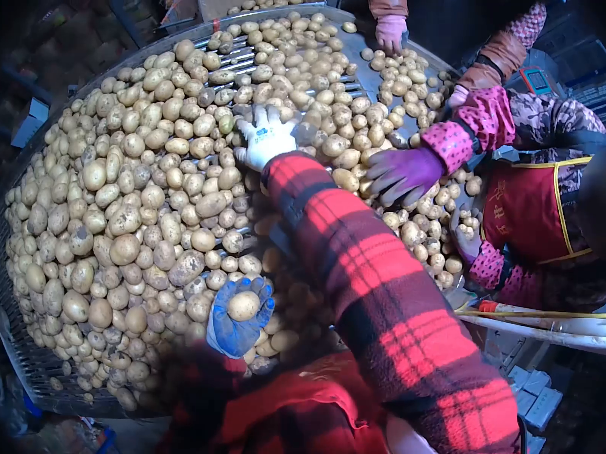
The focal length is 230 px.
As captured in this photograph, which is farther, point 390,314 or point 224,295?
point 224,295

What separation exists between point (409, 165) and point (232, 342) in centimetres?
44.9

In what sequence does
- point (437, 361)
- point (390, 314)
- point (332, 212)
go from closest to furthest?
1. point (437, 361)
2. point (390, 314)
3. point (332, 212)

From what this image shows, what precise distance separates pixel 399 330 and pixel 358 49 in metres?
0.776

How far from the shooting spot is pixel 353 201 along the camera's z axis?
0.886 ft

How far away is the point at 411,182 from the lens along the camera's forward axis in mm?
403

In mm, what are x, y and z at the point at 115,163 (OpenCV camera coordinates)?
(-389, -139, 354)

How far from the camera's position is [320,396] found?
0.178 metres

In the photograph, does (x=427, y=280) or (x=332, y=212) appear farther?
(x=332, y=212)

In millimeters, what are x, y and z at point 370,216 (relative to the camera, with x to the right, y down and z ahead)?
(73, -12, 247)

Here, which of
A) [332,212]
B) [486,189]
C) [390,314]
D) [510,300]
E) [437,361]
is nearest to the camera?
[437,361]

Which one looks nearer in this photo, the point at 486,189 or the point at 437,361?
the point at 437,361

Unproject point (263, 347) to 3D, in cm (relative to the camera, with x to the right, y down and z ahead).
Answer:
(-8.6, 25.7, 44.7)

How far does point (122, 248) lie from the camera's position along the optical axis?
315mm

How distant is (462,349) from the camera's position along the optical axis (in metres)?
0.134

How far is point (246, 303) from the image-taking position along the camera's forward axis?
352 mm

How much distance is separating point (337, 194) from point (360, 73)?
0.524 metres

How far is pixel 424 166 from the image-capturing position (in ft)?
1.294

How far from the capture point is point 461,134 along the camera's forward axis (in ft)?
1.180

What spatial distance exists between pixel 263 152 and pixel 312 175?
0.415 ft

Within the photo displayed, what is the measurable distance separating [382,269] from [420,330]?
0.067m

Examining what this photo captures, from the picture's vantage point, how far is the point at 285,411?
185 millimetres

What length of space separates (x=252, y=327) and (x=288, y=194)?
24.2cm
